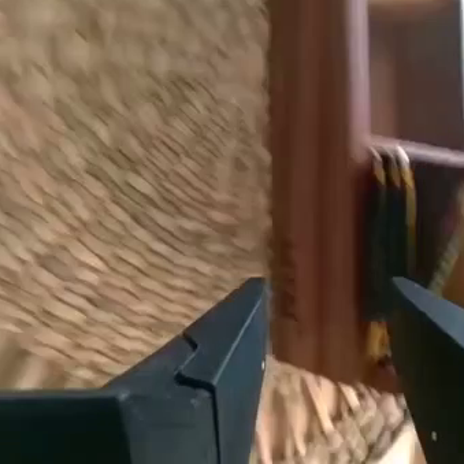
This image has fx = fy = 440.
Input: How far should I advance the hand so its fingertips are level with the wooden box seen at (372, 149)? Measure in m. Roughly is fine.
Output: 0.06
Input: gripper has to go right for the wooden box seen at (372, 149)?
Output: Yes.
